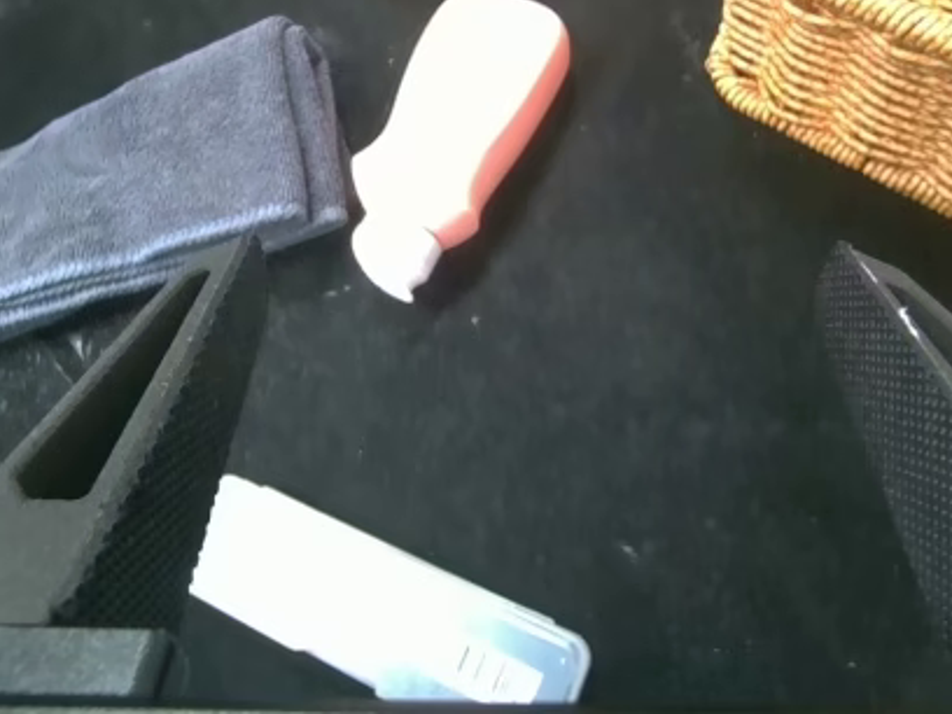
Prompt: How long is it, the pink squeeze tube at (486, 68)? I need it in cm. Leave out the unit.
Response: 11.4

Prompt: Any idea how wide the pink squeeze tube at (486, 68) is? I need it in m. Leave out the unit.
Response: 0.047

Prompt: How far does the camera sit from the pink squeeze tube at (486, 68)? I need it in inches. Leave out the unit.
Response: 10.4

